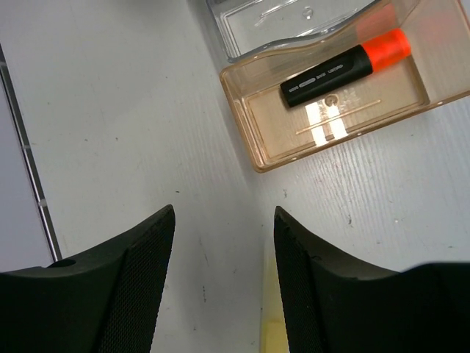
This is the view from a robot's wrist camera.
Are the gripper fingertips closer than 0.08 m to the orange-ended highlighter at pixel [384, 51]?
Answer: No.
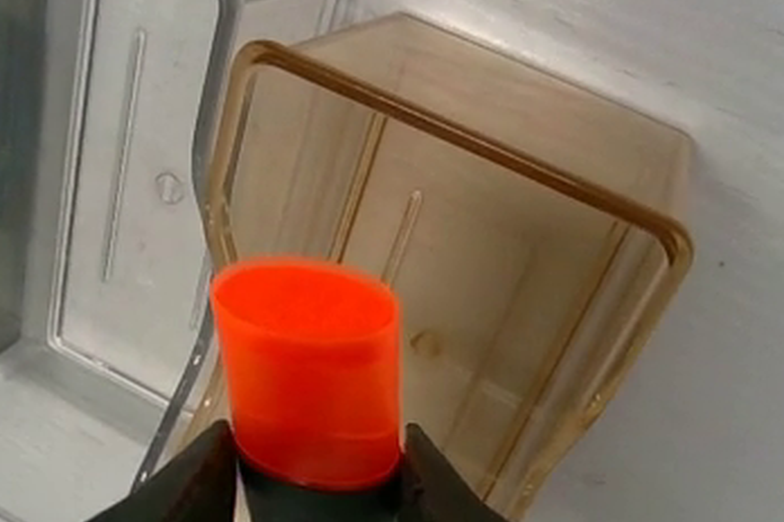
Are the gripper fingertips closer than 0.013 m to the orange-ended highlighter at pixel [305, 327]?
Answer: No.
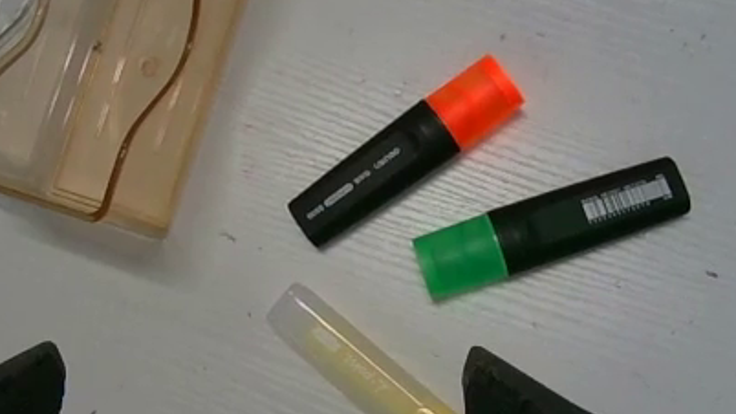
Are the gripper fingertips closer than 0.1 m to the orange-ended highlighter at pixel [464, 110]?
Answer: No.
